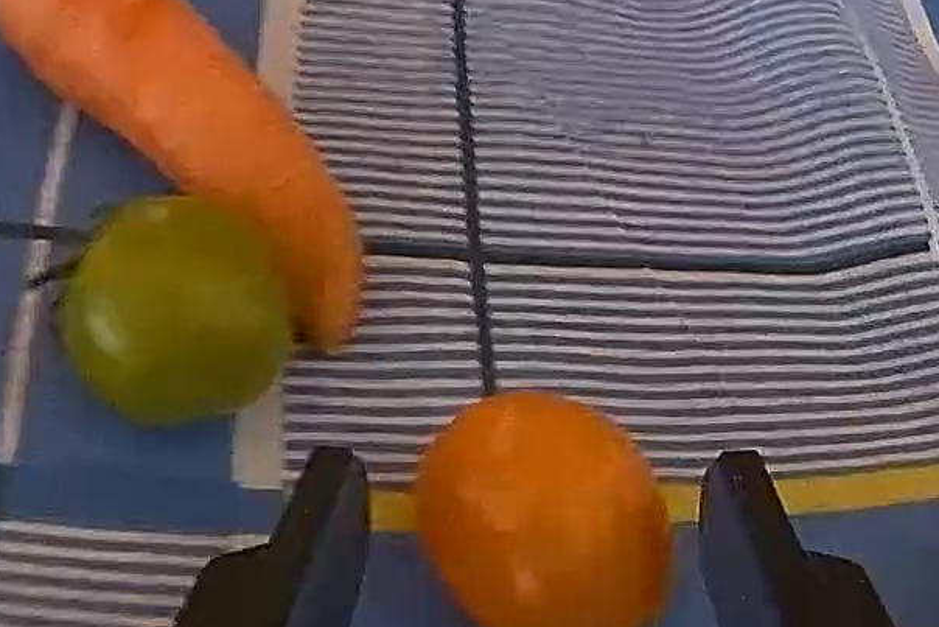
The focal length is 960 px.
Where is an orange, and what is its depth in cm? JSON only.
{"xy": [543, 526], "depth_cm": 11.7}
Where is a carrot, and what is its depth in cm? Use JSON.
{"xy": [178, 111], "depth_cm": 14.8}
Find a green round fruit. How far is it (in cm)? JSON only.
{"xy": [173, 308], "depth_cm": 12.3}
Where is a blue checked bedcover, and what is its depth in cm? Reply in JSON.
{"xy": [698, 103], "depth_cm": 20.1}
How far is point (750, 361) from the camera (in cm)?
16.7
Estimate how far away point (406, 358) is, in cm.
15.4
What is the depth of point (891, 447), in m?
0.161
